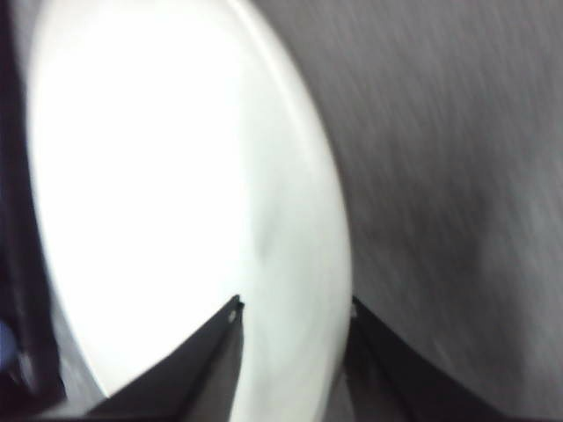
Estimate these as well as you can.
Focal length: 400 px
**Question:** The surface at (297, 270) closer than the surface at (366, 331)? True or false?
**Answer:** False

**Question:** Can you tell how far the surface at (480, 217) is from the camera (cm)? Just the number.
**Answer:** 11.7

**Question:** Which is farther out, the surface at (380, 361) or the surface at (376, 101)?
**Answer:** surface at (376, 101)

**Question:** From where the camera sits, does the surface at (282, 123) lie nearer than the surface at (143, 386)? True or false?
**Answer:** False

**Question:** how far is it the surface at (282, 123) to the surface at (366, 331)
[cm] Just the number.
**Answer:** 8.0

